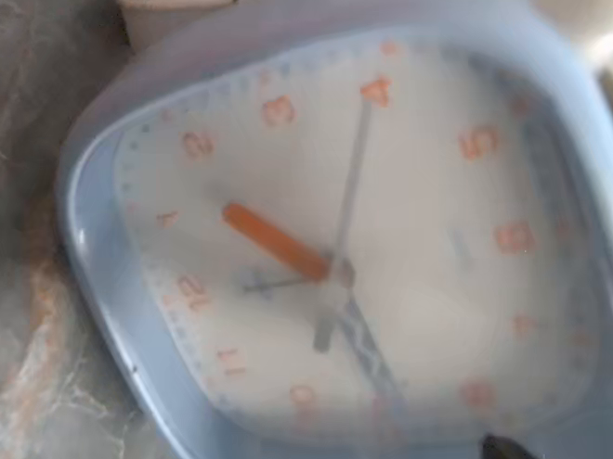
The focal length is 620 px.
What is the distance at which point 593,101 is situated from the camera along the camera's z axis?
88mm

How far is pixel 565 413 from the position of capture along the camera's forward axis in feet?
0.385

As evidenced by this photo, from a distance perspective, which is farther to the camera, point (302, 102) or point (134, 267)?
point (134, 267)

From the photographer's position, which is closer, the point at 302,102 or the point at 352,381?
the point at 302,102

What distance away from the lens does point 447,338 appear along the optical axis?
11.5cm

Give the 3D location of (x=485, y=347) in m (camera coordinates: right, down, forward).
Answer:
(0.028, 0.017, 0.114)

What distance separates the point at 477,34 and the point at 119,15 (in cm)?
8.6

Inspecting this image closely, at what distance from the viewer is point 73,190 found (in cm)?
10.1

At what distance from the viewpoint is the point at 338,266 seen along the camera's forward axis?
0.110 metres

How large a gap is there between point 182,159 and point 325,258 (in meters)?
0.028

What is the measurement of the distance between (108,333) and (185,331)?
1.5 centimetres

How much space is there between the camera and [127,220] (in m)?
0.111

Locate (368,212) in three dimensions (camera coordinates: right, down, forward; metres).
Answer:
(0.009, -0.003, 0.103)

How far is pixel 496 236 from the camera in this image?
0.103m

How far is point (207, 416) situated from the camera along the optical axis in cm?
13.1

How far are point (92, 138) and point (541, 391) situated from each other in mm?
83

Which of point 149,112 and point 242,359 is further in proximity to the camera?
point 242,359

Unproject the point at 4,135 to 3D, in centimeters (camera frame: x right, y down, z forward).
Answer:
(-5.8, -1.6, 11.1)

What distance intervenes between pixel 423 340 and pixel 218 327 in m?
0.036

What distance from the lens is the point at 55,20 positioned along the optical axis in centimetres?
12.0
